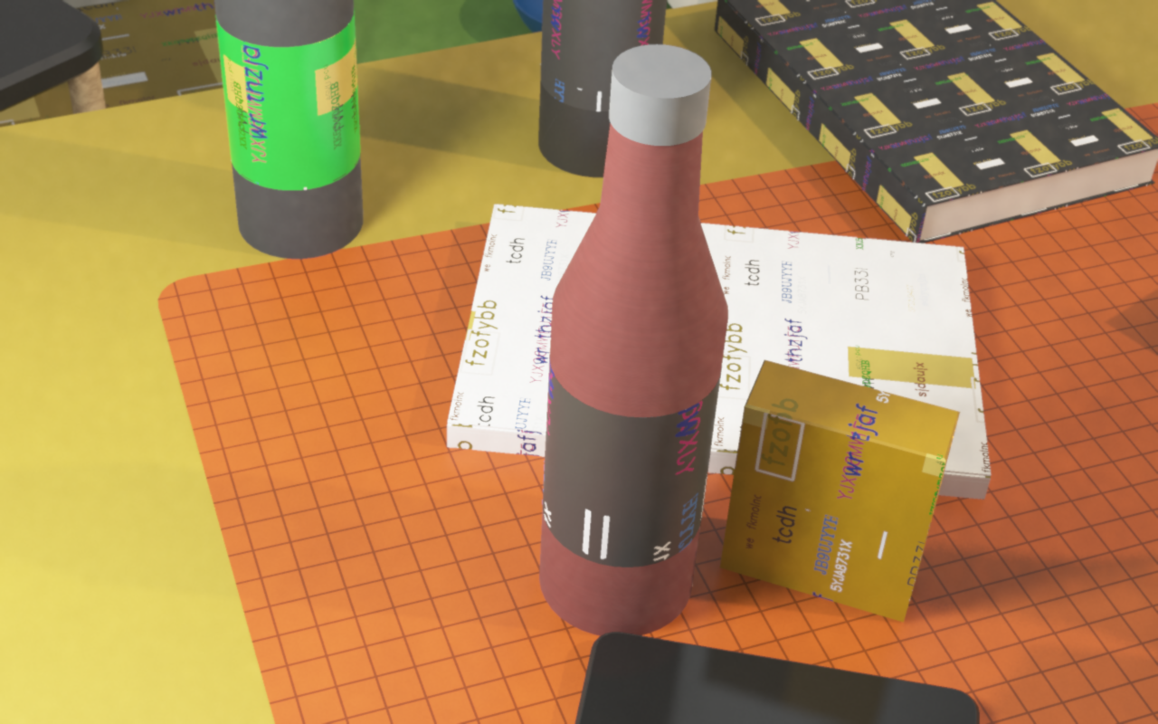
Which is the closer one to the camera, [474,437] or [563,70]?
[474,437]

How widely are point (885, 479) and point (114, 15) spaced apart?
77.12 inches

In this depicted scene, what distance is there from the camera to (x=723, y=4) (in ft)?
3.19

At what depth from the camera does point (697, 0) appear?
1.92m

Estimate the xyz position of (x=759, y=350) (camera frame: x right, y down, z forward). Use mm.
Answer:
(79, -5, 762)

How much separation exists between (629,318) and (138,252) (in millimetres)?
343

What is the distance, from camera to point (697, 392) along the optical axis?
582mm

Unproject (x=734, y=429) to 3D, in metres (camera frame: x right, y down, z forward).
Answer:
(0.065, 0.028, 0.724)

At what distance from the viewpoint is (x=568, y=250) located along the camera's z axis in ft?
2.65

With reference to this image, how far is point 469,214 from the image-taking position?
84.9 cm

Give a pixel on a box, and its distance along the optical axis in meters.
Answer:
(835, 488), 0.635 meters

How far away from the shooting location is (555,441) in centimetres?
60.9

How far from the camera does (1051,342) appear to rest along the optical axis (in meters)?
0.80

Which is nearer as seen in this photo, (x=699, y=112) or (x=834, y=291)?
(x=699, y=112)

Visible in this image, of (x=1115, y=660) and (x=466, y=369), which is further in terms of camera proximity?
(x=466, y=369)

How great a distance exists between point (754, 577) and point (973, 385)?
14.5 centimetres

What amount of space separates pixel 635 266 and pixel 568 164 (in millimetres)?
333

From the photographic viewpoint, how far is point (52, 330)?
2.531ft
